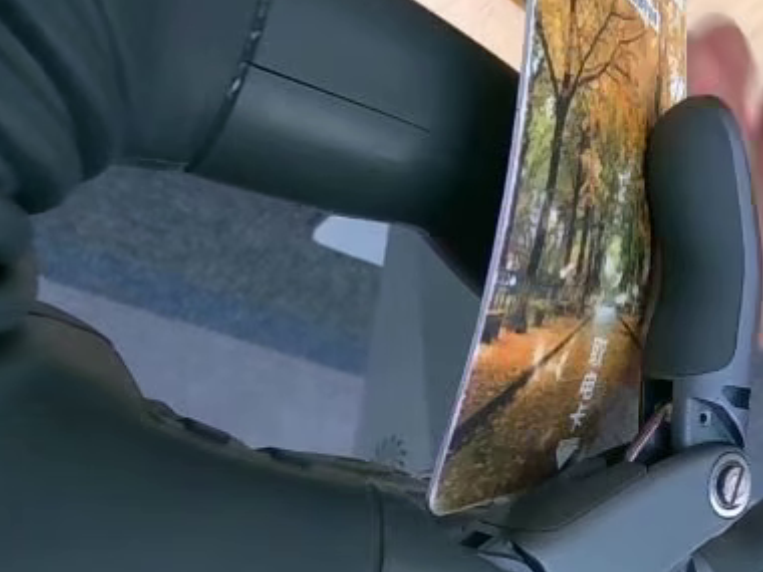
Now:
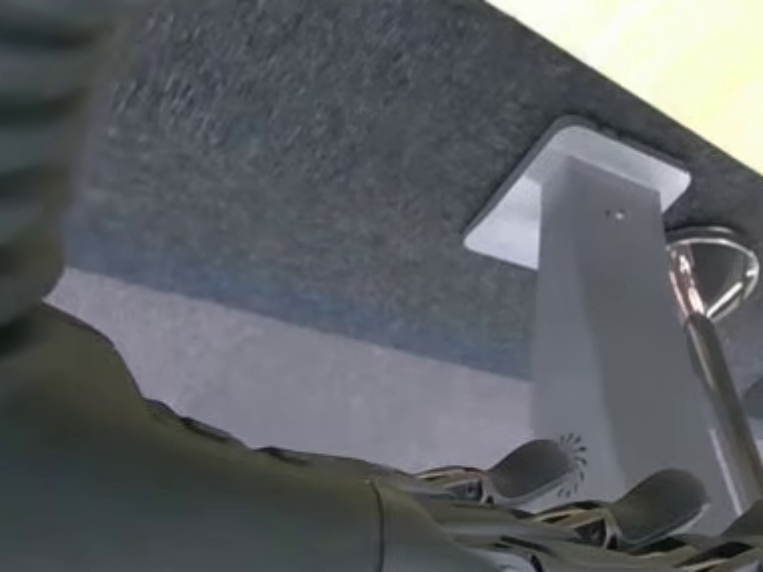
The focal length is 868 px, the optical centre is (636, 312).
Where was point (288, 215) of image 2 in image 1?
[122, 190]
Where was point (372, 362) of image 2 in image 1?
[212, 350]
